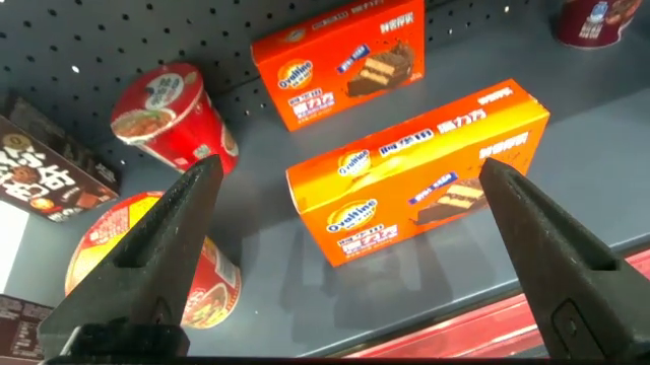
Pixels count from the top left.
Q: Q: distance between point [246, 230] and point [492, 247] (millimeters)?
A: 228
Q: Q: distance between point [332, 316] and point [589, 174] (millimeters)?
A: 254
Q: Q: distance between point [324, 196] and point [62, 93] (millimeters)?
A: 313
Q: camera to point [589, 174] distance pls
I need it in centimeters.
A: 29.0
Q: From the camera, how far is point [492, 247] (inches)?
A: 10.9
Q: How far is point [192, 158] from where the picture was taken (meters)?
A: 0.341
